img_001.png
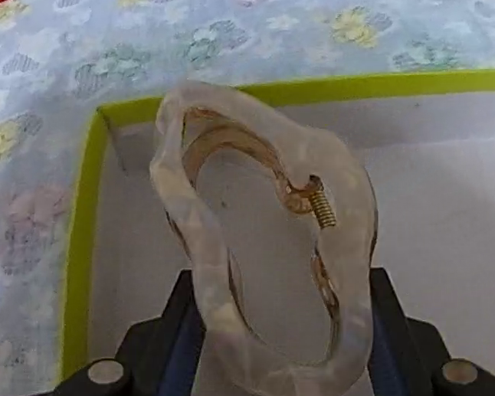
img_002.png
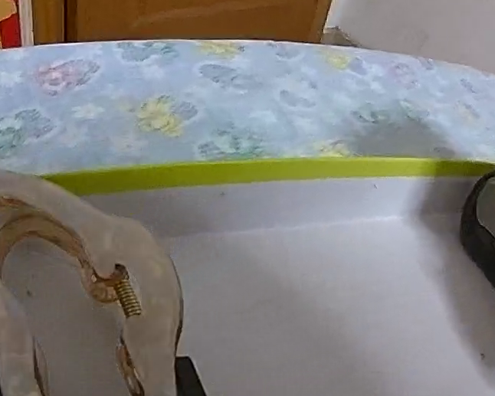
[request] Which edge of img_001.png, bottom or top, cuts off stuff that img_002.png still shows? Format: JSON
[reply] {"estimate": "top"}
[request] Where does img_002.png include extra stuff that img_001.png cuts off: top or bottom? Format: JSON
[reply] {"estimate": "top"}
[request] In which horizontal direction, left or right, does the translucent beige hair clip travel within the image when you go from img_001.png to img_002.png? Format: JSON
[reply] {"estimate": "left"}
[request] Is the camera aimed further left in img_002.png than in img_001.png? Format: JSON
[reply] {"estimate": "no"}
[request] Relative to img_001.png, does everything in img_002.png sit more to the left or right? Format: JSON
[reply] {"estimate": "left"}
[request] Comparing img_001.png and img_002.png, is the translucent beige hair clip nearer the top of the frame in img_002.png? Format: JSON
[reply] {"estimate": "no"}
